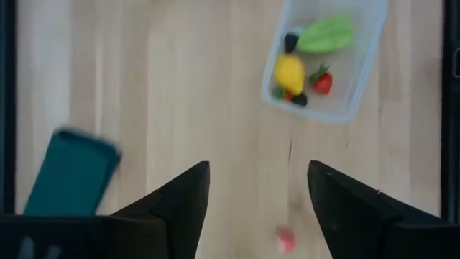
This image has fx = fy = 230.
If the robot moves its gripper to the right, does the gripper move toward the red strawberry at (321, 78)? Answer in JSON.
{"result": true}
Which vertical direction in the image leads the gripper toward the yellow lemon? Answer in JSON.
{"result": "up"}
if the gripper shifts left, is it moving toward the yellow lemon? Answer in JSON.
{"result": false}
If the gripper has to avoid the red strawberry at (321, 78), which way should it move vertically in the image, up or down? Answer in JSON.
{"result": "down"}
